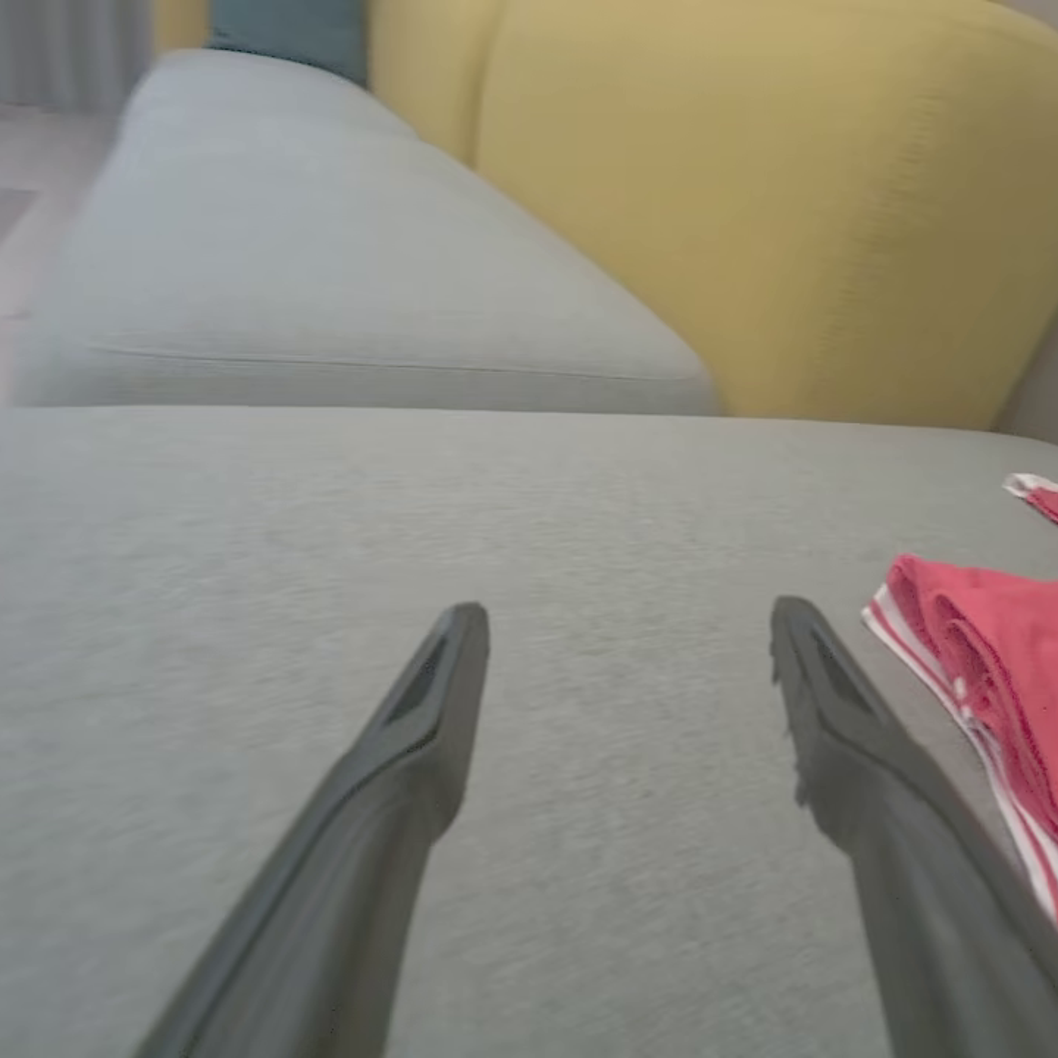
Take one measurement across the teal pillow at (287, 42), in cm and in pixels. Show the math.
Actual size: about 43.9 cm
Opposite edges: (210, 42), (365, 42)
Size in pixels = 365 - 210 = 155 px
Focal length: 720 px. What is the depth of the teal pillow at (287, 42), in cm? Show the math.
Distance = focal length * actual size / size in pixels = 720 * 43.9 / 155 = 203.9 cm
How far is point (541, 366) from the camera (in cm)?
58.8
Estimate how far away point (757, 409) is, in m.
0.724
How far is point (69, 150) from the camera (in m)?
2.177
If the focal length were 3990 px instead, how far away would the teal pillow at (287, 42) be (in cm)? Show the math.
Distance = focal length * actual size / size in pixels = 3990 * 43.9 / 155 = 1130.1 cm
